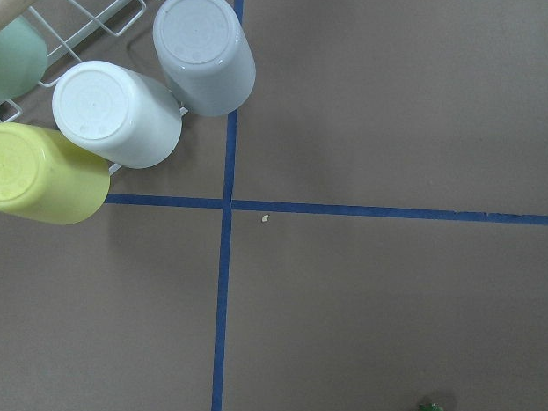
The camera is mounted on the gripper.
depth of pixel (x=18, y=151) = 10.1 in
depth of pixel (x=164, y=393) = 15.9 in
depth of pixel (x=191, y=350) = 16.0 in
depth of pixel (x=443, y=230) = 16.3 in
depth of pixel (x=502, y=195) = 16.4 in
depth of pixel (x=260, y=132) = 16.5 in
